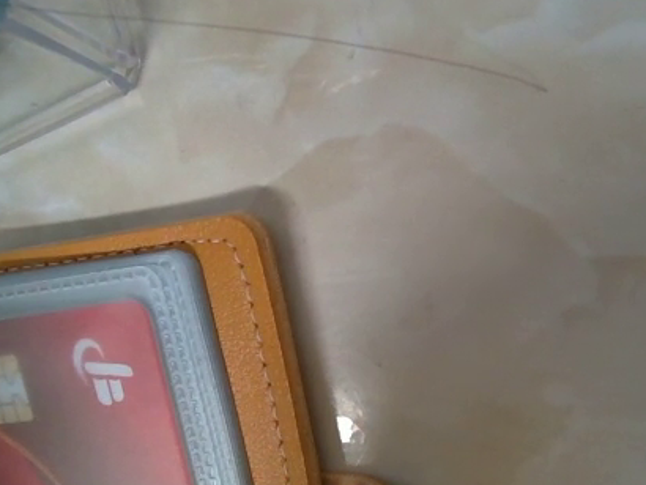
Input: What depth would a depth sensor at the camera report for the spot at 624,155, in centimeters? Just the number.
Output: 6.8
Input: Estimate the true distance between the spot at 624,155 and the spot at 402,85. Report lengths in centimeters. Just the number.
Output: 2.8
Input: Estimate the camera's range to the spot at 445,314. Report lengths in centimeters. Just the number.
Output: 8.1
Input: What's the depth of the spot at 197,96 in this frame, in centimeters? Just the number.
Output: 9.2
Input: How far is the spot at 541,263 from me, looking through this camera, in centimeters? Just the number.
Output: 7.4
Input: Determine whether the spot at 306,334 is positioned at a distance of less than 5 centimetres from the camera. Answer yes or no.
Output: no
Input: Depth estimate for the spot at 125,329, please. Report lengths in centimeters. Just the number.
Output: 9.2
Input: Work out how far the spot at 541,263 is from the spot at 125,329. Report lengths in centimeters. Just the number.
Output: 5.9
